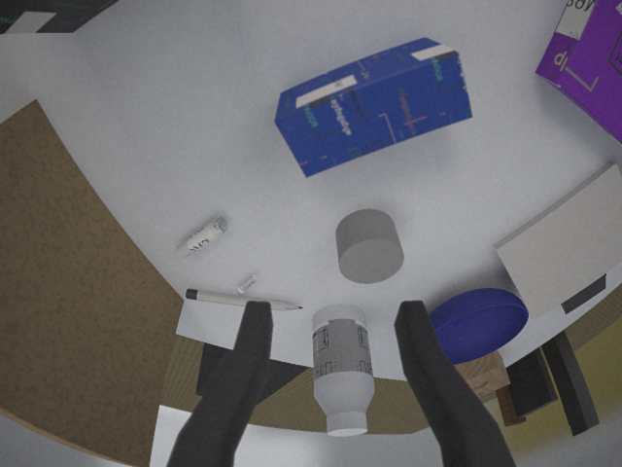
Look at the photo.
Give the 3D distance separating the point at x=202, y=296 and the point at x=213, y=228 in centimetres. Roughly 8.0 cm
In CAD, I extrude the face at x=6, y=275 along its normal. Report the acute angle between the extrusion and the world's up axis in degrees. Roughly 90 deg
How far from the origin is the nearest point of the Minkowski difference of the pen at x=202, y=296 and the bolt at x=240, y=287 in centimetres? Roughly 0.9 cm
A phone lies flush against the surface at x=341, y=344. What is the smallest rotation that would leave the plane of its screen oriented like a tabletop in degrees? Roughly 90 deg
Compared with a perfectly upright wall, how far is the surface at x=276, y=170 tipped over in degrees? Roughly 90 deg
